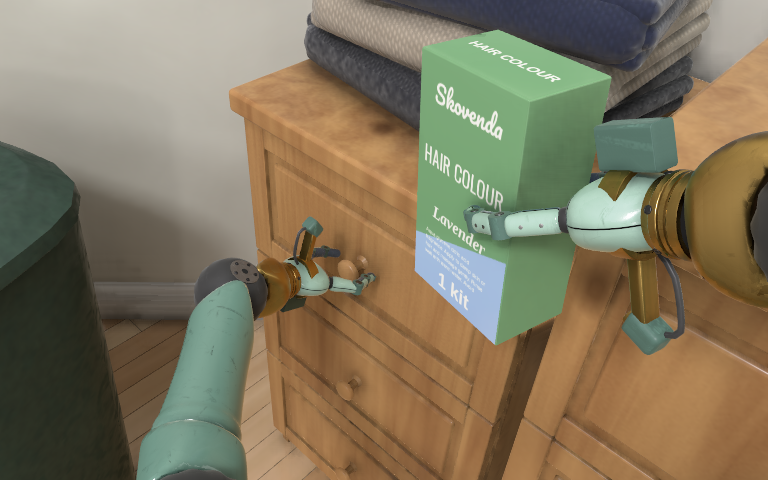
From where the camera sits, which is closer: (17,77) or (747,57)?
(747,57)

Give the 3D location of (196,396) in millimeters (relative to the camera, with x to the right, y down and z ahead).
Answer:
(-136, 114, 470)

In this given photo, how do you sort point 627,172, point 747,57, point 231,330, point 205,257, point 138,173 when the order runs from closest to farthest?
point 627,172 → point 231,330 → point 747,57 → point 138,173 → point 205,257

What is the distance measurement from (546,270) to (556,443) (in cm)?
32.4

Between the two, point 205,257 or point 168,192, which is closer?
point 168,192

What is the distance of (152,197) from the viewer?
1.273m

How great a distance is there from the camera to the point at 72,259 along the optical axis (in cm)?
74.1

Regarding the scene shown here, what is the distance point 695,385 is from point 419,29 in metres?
0.399

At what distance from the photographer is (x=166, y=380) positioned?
135.2cm

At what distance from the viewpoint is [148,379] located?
1351 mm

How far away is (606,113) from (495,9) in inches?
7.28

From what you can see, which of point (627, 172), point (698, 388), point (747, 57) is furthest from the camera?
point (747, 57)

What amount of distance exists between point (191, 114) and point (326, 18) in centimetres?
53.9

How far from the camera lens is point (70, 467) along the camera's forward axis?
87.4 centimetres

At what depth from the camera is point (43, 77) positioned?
110.1cm

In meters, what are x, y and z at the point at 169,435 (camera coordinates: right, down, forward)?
(-0.144, 0.131, 0.432)

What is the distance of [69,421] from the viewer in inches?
32.84

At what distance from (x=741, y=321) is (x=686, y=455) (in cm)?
14.8

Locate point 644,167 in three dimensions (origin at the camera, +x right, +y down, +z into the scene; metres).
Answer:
(0.109, -0.030, 0.271)

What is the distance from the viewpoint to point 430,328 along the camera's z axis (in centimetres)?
72.0

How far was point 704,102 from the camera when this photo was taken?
55.4cm

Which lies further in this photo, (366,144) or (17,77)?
(17,77)

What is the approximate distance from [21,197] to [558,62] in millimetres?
588
